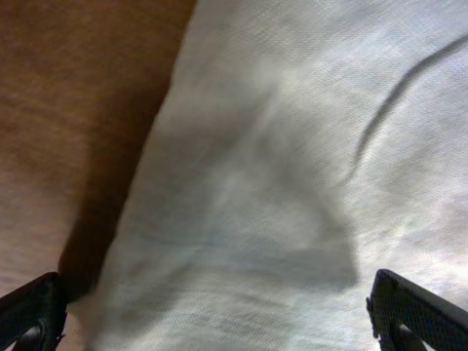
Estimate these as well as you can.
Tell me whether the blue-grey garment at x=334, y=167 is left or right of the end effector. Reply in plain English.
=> Confirmed: right.
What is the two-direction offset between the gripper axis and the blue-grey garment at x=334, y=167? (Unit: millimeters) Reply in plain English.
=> It's 37 millimetres right and 30 millimetres up.
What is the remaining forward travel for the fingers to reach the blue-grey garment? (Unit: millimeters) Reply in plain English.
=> 22 millimetres more.
